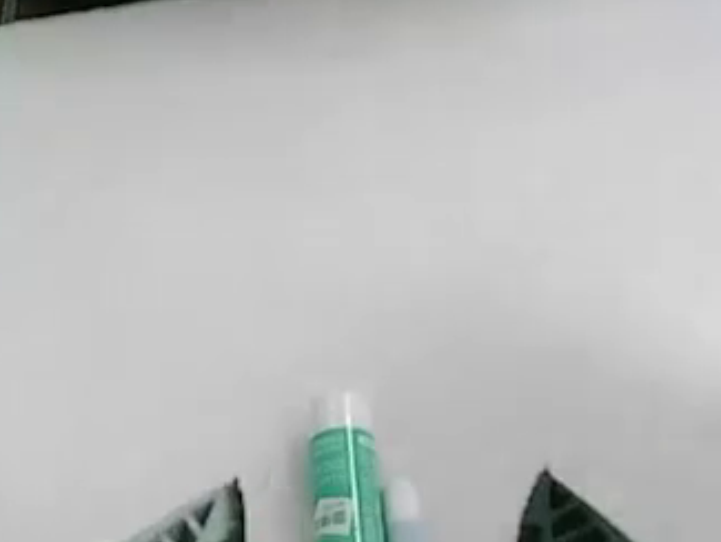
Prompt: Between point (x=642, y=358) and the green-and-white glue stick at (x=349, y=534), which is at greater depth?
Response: Point (x=642, y=358).

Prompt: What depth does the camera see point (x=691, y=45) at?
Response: 398 mm.

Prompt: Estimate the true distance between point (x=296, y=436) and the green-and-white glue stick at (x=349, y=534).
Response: 49 mm.

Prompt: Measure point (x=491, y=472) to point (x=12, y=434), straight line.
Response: 155 mm.

